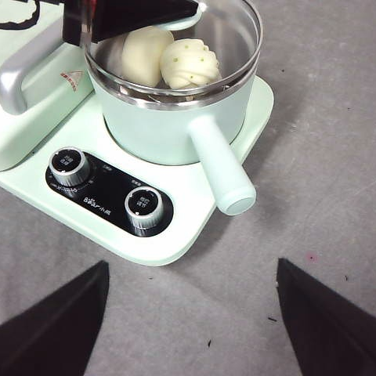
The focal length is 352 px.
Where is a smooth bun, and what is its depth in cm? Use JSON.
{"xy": [141, 53], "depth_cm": 33.3}
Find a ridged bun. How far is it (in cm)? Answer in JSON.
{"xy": [190, 64], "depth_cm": 32.1}
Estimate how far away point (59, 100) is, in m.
0.36
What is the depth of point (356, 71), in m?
0.50
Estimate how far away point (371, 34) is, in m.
0.55
